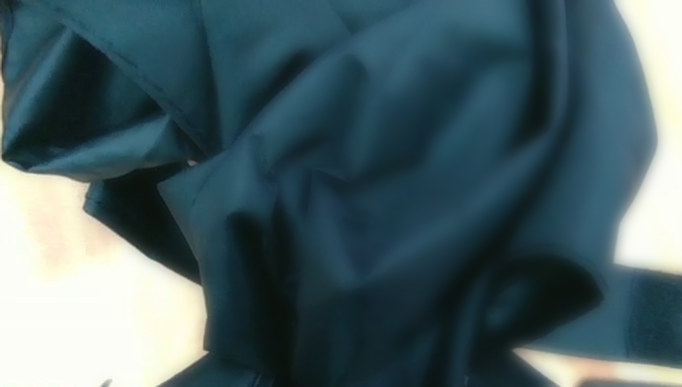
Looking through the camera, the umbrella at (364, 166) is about 9.1cm away.
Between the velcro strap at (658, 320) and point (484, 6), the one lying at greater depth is the velcro strap at (658, 320).
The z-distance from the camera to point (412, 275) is 8.4cm.
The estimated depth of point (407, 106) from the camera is 9.3cm.
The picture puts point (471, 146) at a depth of 9.5cm.
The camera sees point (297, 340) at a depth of 8.8cm.
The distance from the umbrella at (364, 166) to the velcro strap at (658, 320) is 13.3cm.
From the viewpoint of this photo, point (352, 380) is 8.7cm away.
